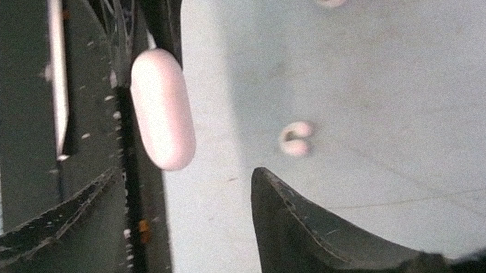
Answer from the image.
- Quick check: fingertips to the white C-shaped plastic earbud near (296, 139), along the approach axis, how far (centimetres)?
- Approx. 10.6 centimetres.
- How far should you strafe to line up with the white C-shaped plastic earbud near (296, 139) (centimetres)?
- Right by 8.4 centimetres.
